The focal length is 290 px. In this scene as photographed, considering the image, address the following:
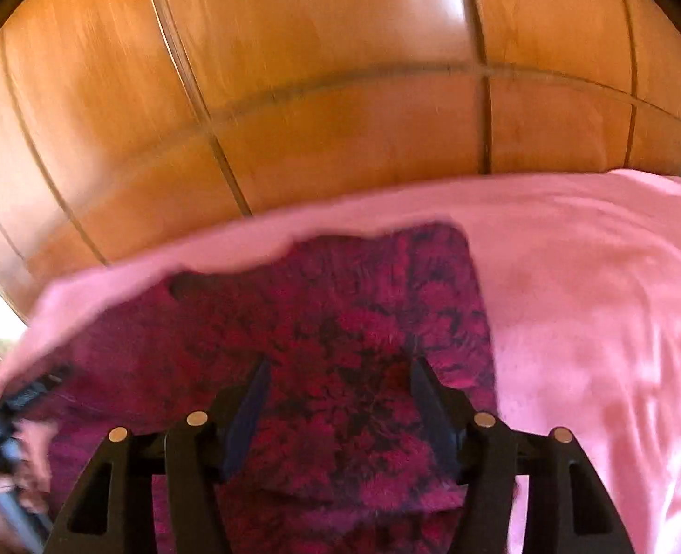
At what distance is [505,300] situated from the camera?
0.634 ft

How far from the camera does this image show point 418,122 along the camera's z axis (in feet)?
1.138

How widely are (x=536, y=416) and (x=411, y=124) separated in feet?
1.198

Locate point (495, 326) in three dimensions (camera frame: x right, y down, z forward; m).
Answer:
(0.109, 0.033, 0.179)

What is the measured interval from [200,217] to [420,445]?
0.454 meters

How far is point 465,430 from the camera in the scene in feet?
0.222

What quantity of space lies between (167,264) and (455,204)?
1.364 ft

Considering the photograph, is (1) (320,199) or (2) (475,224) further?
(1) (320,199)

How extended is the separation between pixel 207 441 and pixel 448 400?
7.3 cm

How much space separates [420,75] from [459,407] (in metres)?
0.386

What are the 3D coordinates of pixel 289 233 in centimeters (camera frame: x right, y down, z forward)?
(-6.2, -5.3, 34.9)

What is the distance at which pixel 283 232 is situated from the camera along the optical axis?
355mm

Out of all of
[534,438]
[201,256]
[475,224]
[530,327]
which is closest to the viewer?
[534,438]

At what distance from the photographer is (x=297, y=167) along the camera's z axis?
0.390 meters

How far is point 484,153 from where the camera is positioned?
369 millimetres

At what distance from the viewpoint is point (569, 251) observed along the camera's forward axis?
0.214m

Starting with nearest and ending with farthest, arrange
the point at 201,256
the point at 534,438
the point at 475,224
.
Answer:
the point at 534,438, the point at 475,224, the point at 201,256

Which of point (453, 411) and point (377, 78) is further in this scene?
point (377, 78)

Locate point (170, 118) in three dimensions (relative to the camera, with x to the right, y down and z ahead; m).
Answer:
(-0.241, -0.231, 0.316)

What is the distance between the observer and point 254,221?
401 millimetres

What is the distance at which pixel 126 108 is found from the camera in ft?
0.936

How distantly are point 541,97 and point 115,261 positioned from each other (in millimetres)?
838
